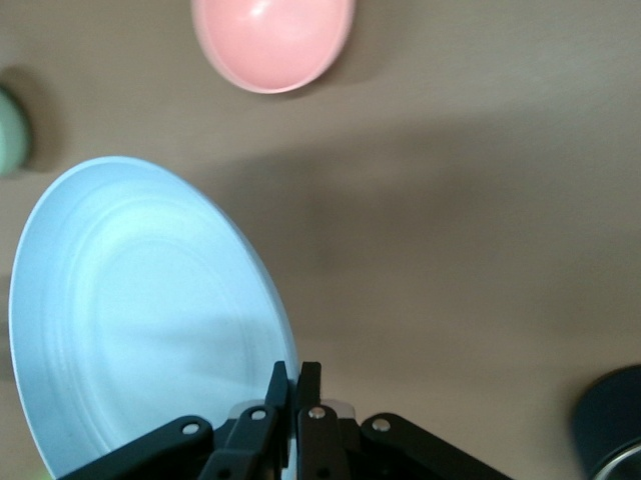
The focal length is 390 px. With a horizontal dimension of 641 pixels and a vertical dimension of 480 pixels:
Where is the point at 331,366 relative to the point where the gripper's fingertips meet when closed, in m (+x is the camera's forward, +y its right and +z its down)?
(0.294, 0.020, 0.088)

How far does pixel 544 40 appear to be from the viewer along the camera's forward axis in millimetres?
299

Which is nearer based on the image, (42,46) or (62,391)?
(62,391)

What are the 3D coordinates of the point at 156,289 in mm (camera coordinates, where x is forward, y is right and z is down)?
(210, -90, 26)

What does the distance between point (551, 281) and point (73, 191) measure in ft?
1.22

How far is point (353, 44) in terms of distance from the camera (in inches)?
13.68

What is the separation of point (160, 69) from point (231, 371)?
14.26 inches

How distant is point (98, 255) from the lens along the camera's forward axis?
21.6 cm

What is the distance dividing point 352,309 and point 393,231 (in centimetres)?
10.1

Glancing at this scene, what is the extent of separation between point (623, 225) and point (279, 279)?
12.99 inches

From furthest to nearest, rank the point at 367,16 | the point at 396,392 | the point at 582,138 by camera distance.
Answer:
the point at 396,392
the point at 367,16
the point at 582,138

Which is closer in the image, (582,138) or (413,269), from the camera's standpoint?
(582,138)

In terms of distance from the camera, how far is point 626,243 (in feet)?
1.05

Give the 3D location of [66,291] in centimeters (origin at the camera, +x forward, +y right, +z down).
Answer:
(22.5, -15.0, 2.9)

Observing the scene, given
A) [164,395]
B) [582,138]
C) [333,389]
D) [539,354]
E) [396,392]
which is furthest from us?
[333,389]

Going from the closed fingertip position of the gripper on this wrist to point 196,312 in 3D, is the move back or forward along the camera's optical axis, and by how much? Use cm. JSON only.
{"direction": "forward", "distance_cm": 4.0}

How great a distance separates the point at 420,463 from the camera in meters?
0.09

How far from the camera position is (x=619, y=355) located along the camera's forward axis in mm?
347

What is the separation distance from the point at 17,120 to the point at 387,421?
0.58 metres

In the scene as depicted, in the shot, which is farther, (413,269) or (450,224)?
(413,269)

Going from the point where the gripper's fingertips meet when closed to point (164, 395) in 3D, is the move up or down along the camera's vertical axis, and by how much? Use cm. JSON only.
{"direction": "down", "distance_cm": 2.9}

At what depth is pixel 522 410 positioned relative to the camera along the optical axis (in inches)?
15.47

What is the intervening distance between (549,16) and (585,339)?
0.28 metres

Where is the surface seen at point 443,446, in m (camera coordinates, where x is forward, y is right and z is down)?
(0.100, 0.031, 0.053)

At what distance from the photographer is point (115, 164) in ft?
0.58

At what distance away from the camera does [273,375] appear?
14.7cm

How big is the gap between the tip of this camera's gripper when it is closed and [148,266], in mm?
104
